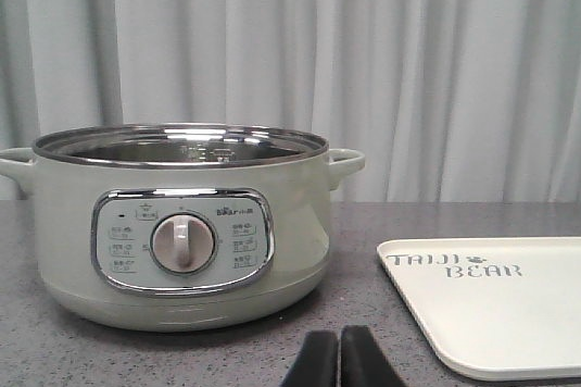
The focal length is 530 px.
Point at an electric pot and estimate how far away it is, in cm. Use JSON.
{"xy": [175, 225], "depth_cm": 35.0}
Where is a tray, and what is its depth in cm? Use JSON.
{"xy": [507, 309], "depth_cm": 46.2}
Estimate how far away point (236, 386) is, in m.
0.348
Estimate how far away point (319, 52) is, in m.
0.762
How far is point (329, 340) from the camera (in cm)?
10.7
